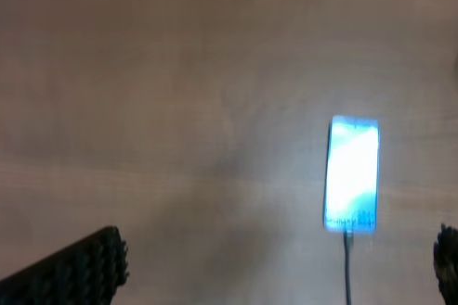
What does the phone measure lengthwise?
In real life, the phone is about 17.2 centimeters long.
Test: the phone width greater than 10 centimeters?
No
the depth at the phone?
Looking through the camera, the phone is about 45.7 centimeters away.
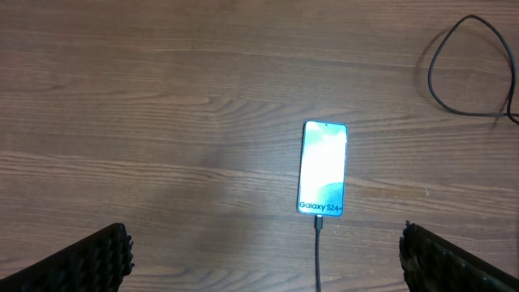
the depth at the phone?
Looking through the camera, the phone is about 45.3 centimeters away.
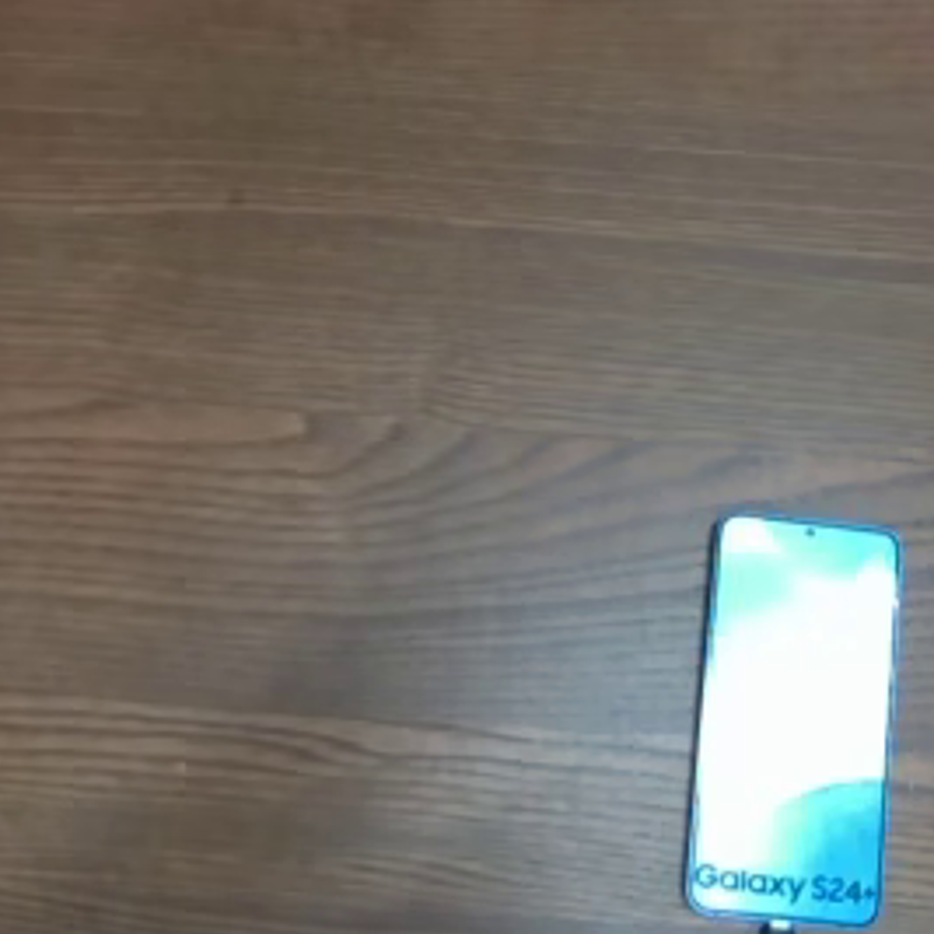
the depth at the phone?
Looking through the camera, the phone is about 45.4 centimeters away.
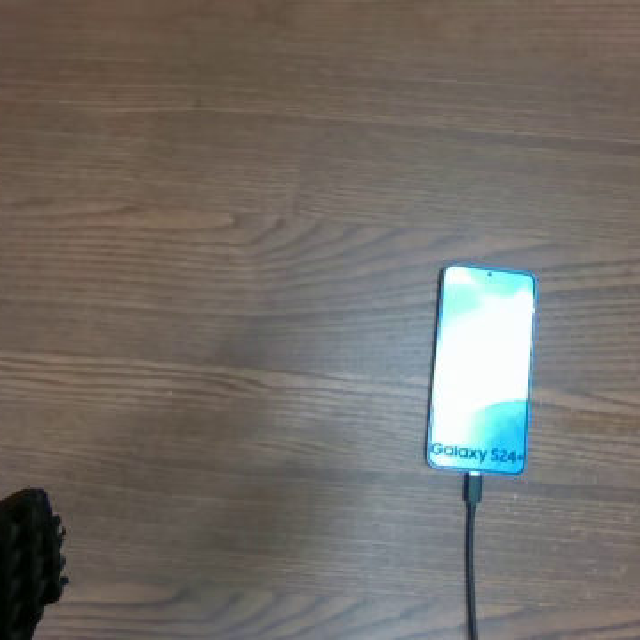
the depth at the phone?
Looking through the camera, the phone is about 45.4 centimeters away.
